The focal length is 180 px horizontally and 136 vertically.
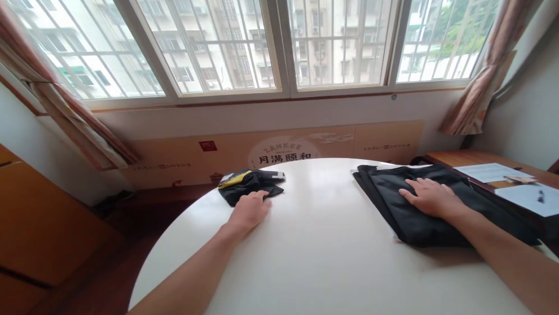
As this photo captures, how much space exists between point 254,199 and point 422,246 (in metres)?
0.362

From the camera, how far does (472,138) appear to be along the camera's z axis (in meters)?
1.381

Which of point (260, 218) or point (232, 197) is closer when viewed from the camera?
point (260, 218)

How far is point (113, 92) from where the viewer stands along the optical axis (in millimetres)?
1706

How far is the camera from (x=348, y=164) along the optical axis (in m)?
0.669

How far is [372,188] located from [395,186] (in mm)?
58

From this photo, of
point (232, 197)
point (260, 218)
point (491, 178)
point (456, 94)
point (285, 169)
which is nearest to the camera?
point (260, 218)

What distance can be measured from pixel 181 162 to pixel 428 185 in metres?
1.611

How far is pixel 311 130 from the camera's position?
137.9 centimetres

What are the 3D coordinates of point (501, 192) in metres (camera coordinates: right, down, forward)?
(1.071, 0.223, 0.692)

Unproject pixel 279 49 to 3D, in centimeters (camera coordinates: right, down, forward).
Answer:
(1.4, -85.5, 117.4)

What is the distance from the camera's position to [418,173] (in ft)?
1.496

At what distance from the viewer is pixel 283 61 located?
1.189 m

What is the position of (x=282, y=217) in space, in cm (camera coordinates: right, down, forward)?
(0.9, 20.9, 45.7)

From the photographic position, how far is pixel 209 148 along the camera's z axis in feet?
4.921

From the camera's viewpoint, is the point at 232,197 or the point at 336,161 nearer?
the point at 232,197

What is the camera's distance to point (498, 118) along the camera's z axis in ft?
3.975

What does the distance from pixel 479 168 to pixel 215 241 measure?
4.918 ft

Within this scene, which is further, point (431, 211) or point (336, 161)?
point (336, 161)

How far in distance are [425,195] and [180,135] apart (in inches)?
59.57

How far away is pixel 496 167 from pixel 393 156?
691mm

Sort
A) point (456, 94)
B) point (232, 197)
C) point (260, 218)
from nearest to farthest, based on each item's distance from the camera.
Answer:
point (260, 218), point (232, 197), point (456, 94)

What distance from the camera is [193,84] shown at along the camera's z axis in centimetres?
170.7
